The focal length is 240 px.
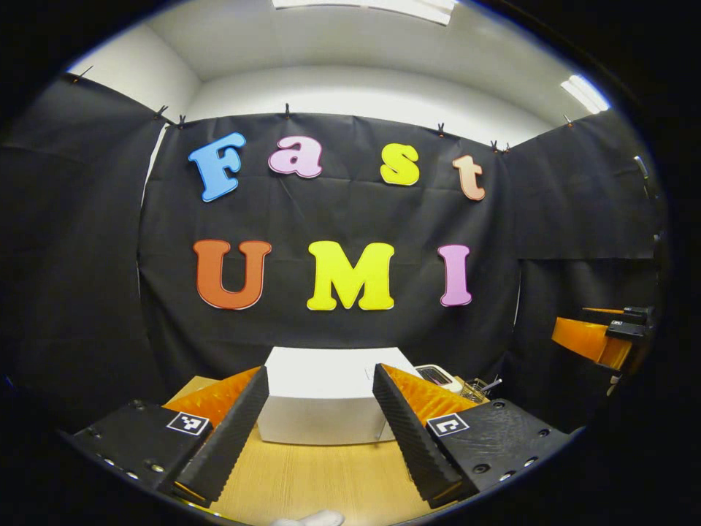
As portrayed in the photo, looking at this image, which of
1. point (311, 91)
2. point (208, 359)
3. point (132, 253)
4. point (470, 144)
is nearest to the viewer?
point (132, 253)

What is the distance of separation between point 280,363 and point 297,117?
3.723 ft

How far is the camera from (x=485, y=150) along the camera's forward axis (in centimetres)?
105.9

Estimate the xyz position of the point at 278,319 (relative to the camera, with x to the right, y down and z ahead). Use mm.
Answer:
(-271, 246, 834)

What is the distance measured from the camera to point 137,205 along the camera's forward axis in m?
0.612

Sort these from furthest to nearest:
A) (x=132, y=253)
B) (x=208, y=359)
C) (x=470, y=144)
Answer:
(x=470, y=144) → (x=208, y=359) → (x=132, y=253)

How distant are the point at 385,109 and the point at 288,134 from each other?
552mm

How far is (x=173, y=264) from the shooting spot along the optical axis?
0.718 meters

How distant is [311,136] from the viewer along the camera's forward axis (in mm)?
896

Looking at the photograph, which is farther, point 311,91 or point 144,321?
point 311,91

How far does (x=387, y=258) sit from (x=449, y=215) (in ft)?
1.239

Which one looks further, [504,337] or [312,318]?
[504,337]

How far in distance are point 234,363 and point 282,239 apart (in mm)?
594

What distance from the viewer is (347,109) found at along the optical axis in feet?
3.069

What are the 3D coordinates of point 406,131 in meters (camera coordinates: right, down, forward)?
(0.300, -0.749, 0.987)

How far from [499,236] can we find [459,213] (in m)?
0.261

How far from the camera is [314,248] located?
89.2 centimetres

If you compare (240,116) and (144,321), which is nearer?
(144,321)

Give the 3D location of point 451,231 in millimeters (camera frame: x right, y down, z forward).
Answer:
(460, -163, 981)

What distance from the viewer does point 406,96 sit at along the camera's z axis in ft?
3.302

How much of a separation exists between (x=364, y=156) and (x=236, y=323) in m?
0.953

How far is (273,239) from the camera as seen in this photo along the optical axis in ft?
2.815

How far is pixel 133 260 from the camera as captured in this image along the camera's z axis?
1.993 feet
